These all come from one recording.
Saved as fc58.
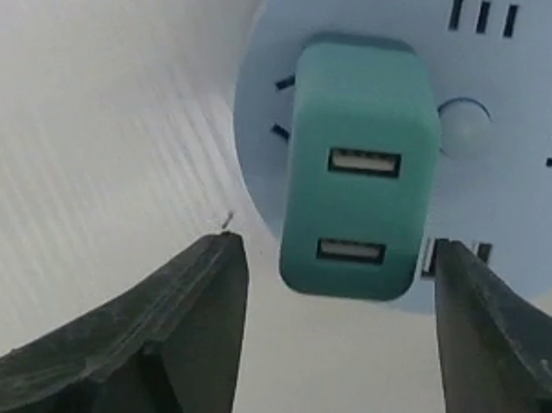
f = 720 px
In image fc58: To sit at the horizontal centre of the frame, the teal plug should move left.
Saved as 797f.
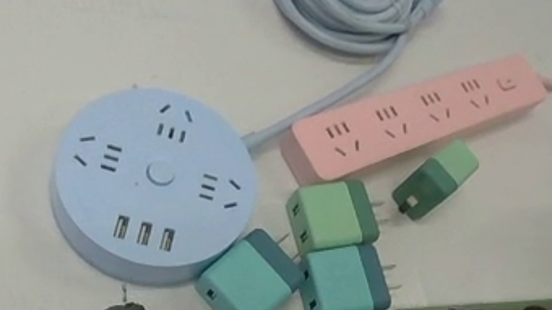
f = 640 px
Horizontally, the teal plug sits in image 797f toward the right.
